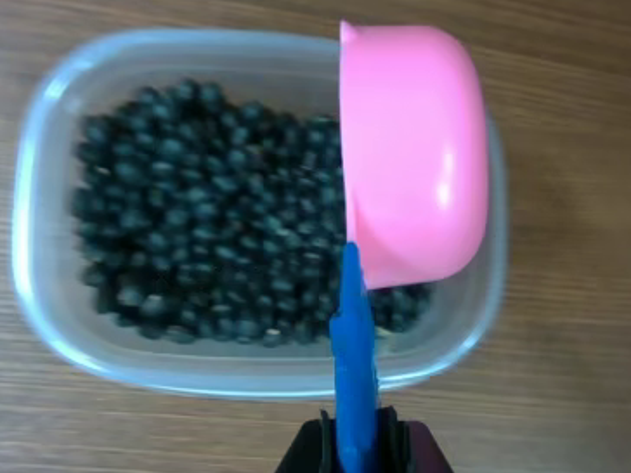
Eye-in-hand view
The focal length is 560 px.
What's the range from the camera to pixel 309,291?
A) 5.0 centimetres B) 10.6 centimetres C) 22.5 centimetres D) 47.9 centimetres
C) 22.5 centimetres
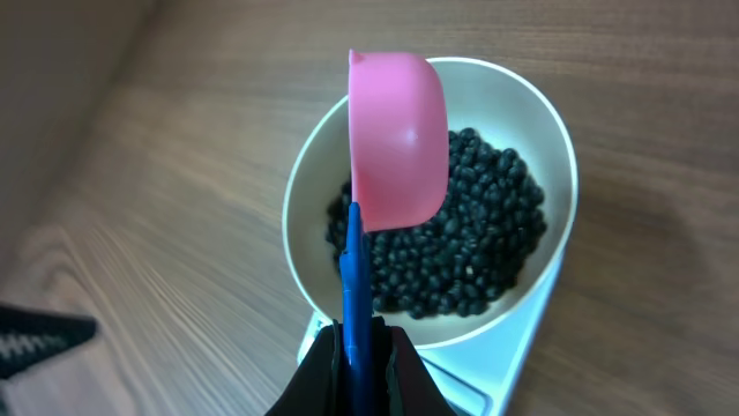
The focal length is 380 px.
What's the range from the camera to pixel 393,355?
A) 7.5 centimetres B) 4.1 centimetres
A) 7.5 centimetres
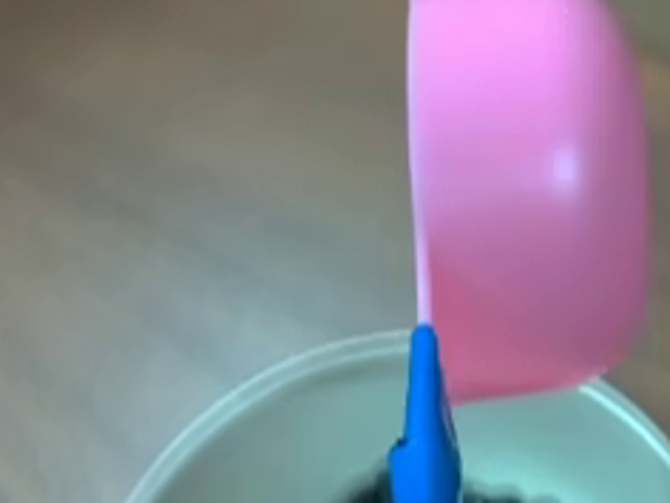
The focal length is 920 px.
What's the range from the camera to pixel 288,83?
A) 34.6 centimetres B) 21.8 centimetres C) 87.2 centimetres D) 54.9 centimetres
D) 54.9 centimetres
